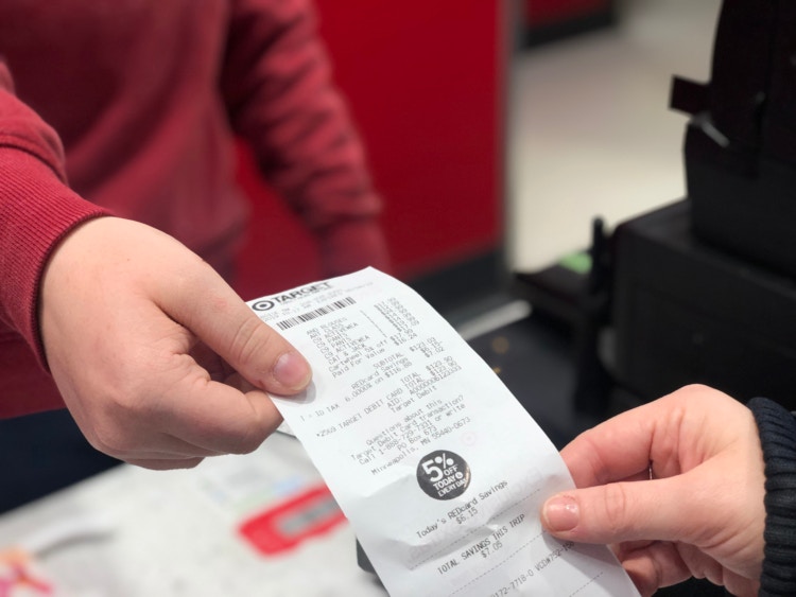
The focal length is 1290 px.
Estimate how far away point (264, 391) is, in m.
0.633
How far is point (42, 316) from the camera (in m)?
0.635
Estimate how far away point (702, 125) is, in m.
0.817
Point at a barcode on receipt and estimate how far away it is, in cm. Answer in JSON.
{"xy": [315, 313], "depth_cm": 66.3}
